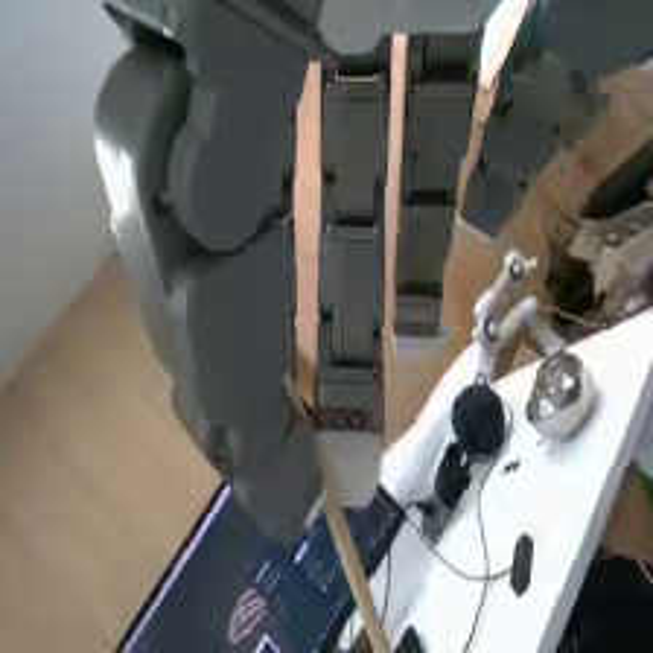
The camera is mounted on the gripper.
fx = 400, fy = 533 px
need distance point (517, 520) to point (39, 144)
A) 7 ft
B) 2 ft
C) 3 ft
A
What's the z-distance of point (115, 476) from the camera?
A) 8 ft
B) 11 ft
A
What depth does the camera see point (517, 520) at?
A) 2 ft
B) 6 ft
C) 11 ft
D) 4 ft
A
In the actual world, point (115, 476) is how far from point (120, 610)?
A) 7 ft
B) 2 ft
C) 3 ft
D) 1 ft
B
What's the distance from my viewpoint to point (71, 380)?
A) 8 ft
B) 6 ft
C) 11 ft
A
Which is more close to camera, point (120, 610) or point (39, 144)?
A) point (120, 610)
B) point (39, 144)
B
